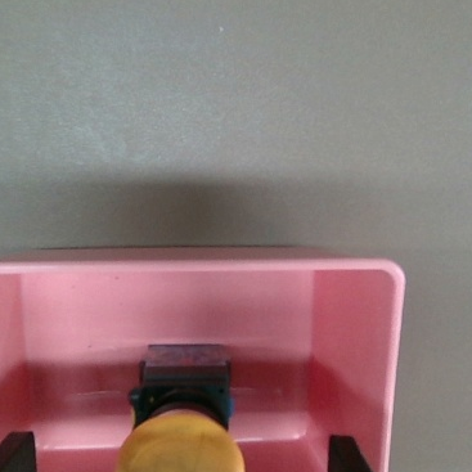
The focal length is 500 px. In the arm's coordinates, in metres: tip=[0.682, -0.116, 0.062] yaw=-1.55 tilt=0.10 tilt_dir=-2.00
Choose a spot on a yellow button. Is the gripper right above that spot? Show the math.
Yellow button: at (180, 467)
Where the gripper would land: (186, 448)
Gap right in the image ≈ -0.002 m
Gap up in the image ≈ 0.004 m
Image right, in the arm's axes = (cos(yaw), sin(yaw)) = (cos(-1.55), sin(-1.55)) = (0.021, -1.000)
Image up, in the arm's axes = (-sin(yaw), cos(yaw)) = (1.000, 0.021)
Move = gap right × image right + gap up × image up = -0.002 × (0.021, -1.000) + 0.004 × (1.000, 0.021) = (0.004, 0.002) m
New position = tip + move = (0.682, -0.116) + (0.004, 0.002) = (0.686, -0.114) m
Distance to move = √(0.004² + 0.002²) = 0.004 m
Lined up (within 0.02 m)? 0.004 < 0.02, so yes
